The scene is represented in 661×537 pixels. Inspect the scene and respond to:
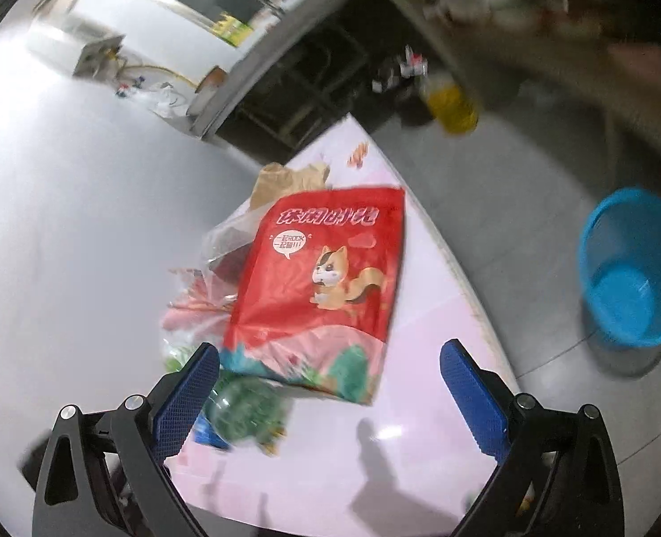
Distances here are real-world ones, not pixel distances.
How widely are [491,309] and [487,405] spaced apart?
0.620 metres

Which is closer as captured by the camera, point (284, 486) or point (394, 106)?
point (284, 486)

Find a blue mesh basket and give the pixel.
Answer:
(633,264)

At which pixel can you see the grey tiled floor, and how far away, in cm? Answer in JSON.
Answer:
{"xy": [521, 198], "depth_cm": 62.3}

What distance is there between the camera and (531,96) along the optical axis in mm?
683

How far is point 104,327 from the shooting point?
45.4 centimetres

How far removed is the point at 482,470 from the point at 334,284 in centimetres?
17.4

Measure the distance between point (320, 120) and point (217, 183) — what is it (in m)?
0.842

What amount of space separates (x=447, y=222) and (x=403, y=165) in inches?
16.53

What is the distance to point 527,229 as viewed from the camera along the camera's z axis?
1.904ft

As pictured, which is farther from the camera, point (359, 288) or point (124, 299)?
point (124, 299)

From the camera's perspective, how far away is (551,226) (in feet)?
1.722

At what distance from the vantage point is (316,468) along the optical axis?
0.178 metres

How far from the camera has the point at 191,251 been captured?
769mm

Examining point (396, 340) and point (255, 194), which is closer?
point (396, 340)

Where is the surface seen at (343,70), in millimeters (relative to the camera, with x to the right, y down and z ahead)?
(71, -1019, 1145)

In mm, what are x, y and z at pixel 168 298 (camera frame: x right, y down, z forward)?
(-428, 79, 632)

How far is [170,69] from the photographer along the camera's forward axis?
43.75 inches

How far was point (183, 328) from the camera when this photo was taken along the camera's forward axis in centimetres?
26.7

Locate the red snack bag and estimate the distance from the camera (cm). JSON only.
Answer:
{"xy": [325, 278], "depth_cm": 22.5}
